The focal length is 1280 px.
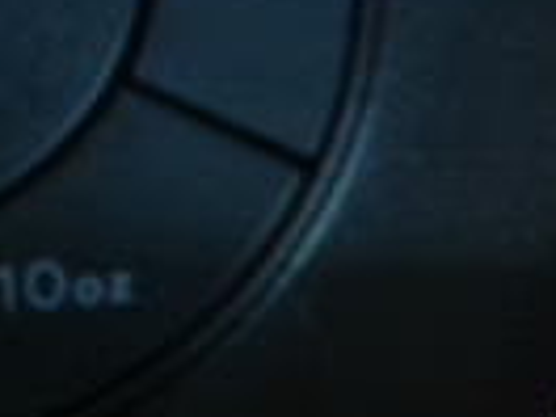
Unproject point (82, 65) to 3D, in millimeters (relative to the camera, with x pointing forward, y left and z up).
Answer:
(79, 12, 9)

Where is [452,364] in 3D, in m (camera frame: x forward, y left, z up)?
(0.078, -0.010, -0.009)

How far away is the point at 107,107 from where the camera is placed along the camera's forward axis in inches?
3.09

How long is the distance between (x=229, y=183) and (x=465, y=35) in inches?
0.72

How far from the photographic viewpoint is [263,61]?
0.080 metres

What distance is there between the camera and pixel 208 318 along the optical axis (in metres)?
0.076

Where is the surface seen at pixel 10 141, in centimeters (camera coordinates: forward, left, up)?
(7.7, 1.6, 0.4)

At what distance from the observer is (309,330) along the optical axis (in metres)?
0.077

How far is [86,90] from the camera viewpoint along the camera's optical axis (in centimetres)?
7.8

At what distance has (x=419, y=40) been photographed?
0.082m

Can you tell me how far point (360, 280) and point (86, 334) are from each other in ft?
0.055

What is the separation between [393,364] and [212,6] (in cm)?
2.5

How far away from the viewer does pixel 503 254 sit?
0.261 ft

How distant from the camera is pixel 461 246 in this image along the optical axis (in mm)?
79

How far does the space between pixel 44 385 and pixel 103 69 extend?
2.0 cm

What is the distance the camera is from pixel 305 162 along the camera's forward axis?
0.260 ft
